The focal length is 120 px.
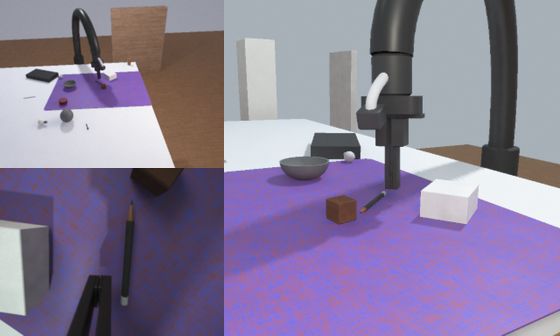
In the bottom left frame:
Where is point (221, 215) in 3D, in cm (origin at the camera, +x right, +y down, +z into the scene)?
(9.4, -3.1, 10.6)

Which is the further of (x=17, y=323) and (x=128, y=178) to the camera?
(x=17, y=323)

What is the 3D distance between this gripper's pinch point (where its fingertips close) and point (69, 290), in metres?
0.048

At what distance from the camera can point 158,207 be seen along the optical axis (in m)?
0.107

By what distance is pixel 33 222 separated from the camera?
115mm

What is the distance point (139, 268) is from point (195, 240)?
0.183 ft

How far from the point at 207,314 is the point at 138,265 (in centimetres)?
9.2

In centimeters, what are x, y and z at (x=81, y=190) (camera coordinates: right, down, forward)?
(-2.6, -5.3, 10.6)

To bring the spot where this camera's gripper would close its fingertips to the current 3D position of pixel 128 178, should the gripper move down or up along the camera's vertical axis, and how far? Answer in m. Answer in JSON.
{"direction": "up", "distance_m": 0.088}

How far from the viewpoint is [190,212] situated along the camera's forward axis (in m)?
0.107

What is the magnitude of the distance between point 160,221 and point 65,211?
85 millimetres

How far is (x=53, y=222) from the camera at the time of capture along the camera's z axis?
0.114 metres

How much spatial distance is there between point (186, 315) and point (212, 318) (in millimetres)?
27

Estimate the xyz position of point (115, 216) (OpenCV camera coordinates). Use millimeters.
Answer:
(4, -31, 110)

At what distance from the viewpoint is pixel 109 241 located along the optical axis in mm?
116

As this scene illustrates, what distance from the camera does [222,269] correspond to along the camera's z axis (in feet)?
0.389

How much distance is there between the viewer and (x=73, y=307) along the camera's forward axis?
13.7cm

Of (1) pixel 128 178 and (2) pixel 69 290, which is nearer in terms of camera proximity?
(1) pixel 128 178

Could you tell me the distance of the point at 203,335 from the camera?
13.9 cm

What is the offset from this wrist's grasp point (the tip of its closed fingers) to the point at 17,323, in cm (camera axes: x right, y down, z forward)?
(-10.4, 5.8, 4.3)

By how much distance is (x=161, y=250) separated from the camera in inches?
4.58

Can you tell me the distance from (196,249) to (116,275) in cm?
7.8

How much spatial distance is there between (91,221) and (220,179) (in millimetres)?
110
